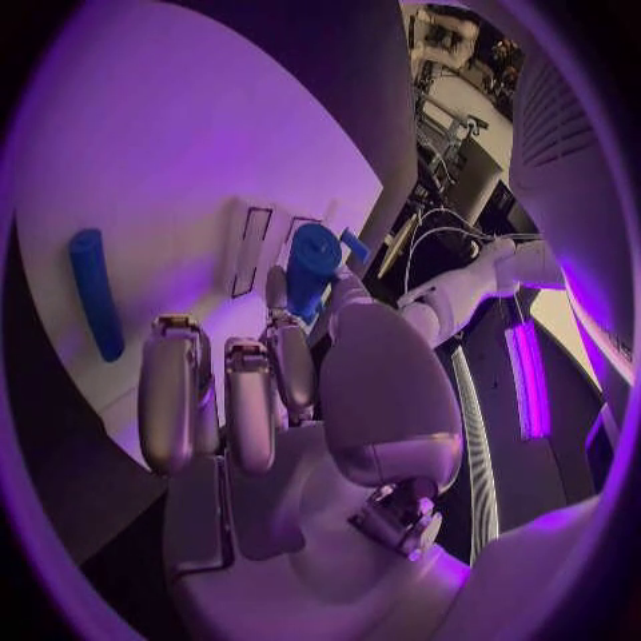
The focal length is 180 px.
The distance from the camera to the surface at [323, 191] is 0.156 metres.
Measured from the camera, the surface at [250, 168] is 0.086 metres away.
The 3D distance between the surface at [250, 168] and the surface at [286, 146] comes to 0.029 metres.
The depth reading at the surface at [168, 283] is 0.081 metres.
